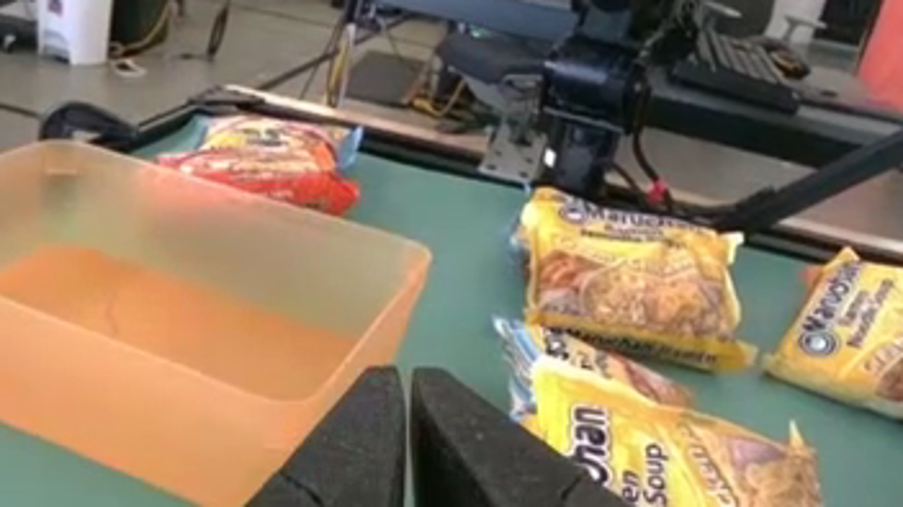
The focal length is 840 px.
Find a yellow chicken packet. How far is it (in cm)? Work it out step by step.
Location: (629, 286)
Endpoints: (529, 257), (738, 308)
Span in the image = sqrt((738 - 529)^2 + (308 - 257)^2) = 215 px
True span: about 13.0 cm
Depth = focal length * true span / span in the image = 840 * 13.0 / 215 = 50.8 cm
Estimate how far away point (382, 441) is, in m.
0.08
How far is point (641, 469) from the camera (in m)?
0.32
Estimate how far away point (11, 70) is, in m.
3.78
